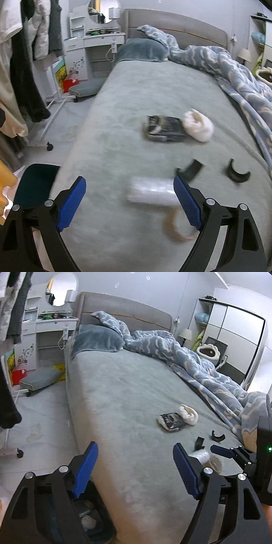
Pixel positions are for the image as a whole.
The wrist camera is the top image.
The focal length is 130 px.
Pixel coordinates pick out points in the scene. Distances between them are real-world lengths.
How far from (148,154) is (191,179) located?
80mm

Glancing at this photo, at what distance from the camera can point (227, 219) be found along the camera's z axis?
0.052 meters

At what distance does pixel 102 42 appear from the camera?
1.166 m

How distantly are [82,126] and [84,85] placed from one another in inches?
46.75

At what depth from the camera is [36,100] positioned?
17.93 inches

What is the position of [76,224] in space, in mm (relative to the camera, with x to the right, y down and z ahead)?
(-73, 110, 118)

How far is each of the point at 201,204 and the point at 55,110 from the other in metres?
1.341

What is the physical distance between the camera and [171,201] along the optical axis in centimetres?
12.6

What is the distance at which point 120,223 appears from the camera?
0.126 m

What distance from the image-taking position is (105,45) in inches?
52.05

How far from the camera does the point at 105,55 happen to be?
1.424 meters

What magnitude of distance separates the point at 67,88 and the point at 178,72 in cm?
131.7

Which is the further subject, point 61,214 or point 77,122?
point 77,122

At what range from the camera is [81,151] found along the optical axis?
21.4 cm

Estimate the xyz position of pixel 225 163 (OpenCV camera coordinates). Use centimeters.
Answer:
(16.8, 4.9, 19.5)

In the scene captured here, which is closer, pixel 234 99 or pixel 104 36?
pixel 234 99

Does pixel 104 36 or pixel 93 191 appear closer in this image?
pixel 93 191
